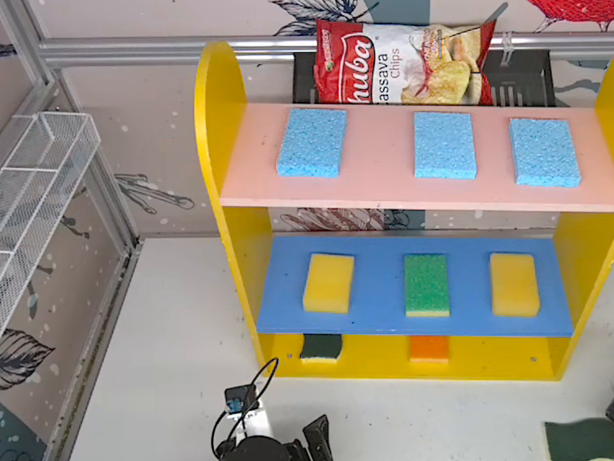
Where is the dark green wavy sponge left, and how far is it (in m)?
(315, 344), 1.027 m
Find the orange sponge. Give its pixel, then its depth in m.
(424, 349), 1.025 m
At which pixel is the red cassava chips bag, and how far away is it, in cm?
(355, 63), 88.1 cm
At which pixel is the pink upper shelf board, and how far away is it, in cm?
(378, 171), 74.0 cm
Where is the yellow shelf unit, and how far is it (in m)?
(411, 249), 0.999 m
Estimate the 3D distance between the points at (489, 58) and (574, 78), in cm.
18.9
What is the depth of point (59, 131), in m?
0.940
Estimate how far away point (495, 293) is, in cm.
93.0
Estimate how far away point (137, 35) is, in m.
0.940
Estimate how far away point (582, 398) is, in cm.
98.7
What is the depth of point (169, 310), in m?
1.106
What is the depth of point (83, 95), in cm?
102.8
